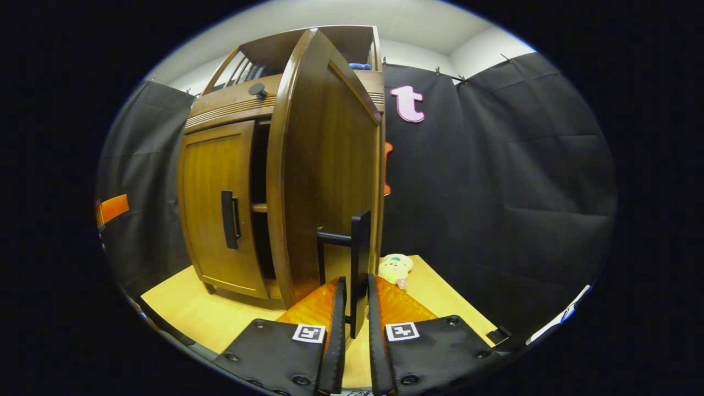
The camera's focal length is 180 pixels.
Query: depth of the small plush toy at [395, 267]
Give it in cm. Digits only.
Result: 64.5
Query: From this vantage point, how far off is point [457, 109], in cm? Digits only.
Result: 82.5
Query: 200 centimeters — is point [449, 170] closer than that to the camera? True or false?
Result: true
Query: Measure the small plush toy at [395, 267] to point [457, 109], straight line. Give it in cm. Digits only.
Result: 110.1
Query: Work out how far point [429, 241] is from the camera's viewpoint. Give it in cm. Digits only.
Result: 93.3
Query: Checking: how far is point [471, 116] from my camera right now, in cm? Digits only.
Result: 78.7
